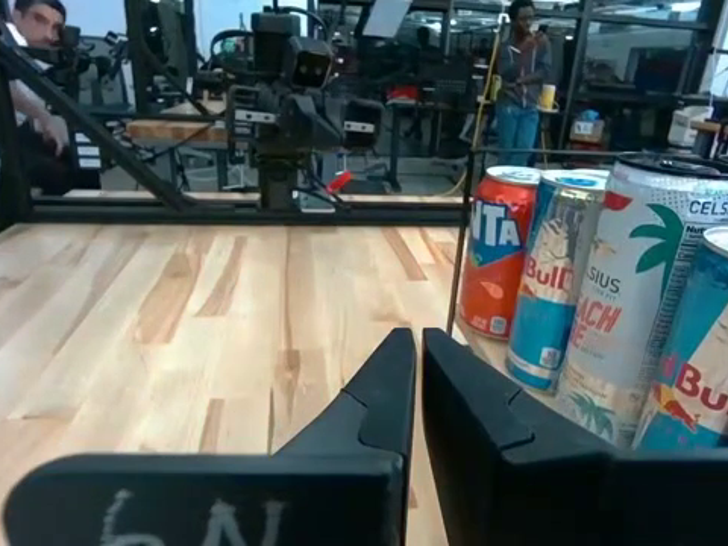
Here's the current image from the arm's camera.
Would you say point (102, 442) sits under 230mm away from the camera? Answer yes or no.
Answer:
No.
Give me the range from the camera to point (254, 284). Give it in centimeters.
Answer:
Roughly 49.2cm.
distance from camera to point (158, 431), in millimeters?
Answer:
309mm.
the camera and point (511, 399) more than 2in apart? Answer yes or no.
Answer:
Yes.
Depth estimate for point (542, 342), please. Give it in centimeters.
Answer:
Approximately 30.3cm.
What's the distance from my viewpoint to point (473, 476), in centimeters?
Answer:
Roughly 6.7cm from the viewpoint.
